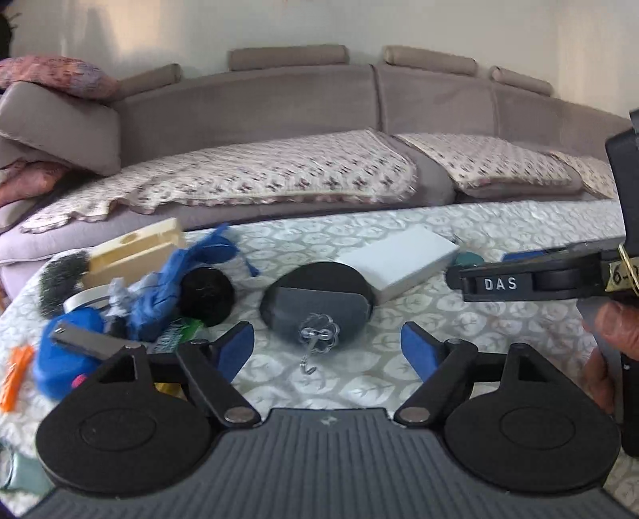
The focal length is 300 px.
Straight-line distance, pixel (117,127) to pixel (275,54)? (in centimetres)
It comes to 72 cm.
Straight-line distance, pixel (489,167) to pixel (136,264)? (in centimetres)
It comes to 80 cm.
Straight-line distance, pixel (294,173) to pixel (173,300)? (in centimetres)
It comes to 51 cm.
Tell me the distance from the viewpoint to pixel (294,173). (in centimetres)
61 cm from the camera.
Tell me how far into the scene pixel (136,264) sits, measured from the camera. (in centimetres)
The camera is 19 cm from pixel (136,264).
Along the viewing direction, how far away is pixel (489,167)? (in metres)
I'd say 0.70 m.
